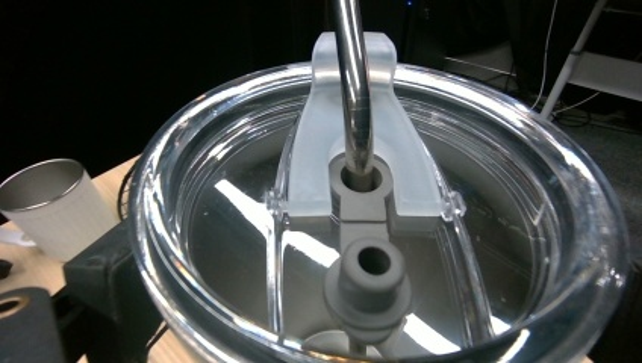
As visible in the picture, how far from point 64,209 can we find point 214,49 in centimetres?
103.6

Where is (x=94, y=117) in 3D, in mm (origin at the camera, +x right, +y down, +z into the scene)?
(-680, -193, 983)

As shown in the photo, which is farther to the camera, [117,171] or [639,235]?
[639,235]

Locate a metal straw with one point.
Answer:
(352, 83)

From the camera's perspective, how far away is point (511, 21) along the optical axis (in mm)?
1714

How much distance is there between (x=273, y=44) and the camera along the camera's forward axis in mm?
1425

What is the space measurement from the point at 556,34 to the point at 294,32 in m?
1.231

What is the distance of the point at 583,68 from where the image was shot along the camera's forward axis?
4.849ft

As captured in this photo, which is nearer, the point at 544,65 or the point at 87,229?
the point at 87,229

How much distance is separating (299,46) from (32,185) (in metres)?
1.287

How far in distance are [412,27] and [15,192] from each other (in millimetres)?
1683

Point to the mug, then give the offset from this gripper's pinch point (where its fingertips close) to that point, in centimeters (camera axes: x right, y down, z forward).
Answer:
(53, 204), offset (-29.0, 1.9, 23.2)

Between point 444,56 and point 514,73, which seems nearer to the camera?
point 514,73

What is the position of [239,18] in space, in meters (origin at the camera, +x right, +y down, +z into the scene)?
(-0.313, -0.633, 1.276)

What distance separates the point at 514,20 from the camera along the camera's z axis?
169.5 centimetres

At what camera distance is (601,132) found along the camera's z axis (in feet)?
5.452

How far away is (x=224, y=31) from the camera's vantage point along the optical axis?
124.4 cm

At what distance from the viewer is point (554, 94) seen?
1.562 meters

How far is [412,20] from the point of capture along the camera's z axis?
160.0cm
